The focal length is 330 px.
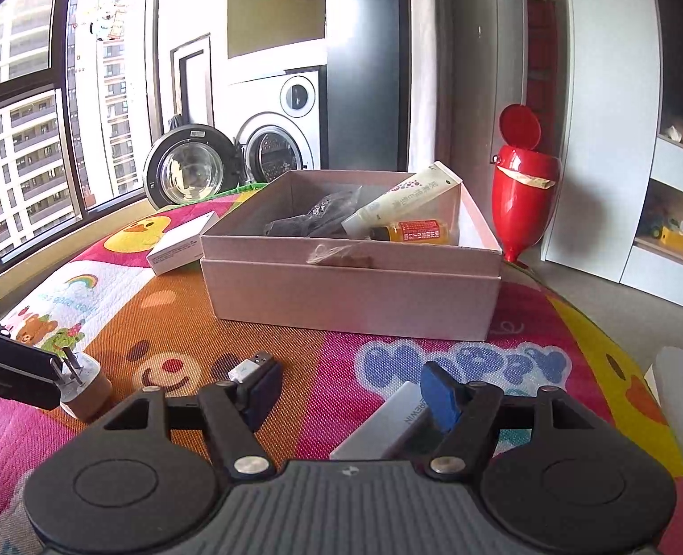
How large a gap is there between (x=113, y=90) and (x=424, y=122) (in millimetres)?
2021

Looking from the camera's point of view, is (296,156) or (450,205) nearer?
(450,205)

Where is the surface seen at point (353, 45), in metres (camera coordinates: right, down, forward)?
(0.038, -0.875, 1.033)

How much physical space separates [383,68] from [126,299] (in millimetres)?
1140

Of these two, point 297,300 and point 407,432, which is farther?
point 297,300

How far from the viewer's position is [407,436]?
0.137 metres

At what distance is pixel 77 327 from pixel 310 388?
23.0 centimetres

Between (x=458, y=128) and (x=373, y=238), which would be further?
(x=458, y=128)

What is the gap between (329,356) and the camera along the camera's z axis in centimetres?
20.8

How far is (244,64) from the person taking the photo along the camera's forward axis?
1.349 meters

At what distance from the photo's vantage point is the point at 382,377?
191mm

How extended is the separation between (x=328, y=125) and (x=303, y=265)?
47.77 inches

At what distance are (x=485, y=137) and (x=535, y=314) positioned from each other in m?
1.187

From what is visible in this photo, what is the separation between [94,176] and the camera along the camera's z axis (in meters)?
1.686

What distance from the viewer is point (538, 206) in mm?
989

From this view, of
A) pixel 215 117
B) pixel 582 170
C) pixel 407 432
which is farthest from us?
pixel 215 117

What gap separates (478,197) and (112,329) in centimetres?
136.5

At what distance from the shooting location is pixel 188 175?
159.4 cm

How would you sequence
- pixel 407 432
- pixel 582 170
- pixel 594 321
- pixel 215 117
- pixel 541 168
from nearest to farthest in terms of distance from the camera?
pixel 407 432, pixel 541 168, pixel 594 321, pixel 582 170, pixel 215 117

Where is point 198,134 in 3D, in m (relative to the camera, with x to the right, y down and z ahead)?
(-0.694, -0.699, 1.408)

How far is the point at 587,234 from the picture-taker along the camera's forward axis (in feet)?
4.076

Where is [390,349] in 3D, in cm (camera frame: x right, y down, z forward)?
(3.2, 4.6, 21.2)

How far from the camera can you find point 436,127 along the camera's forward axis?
1059mm
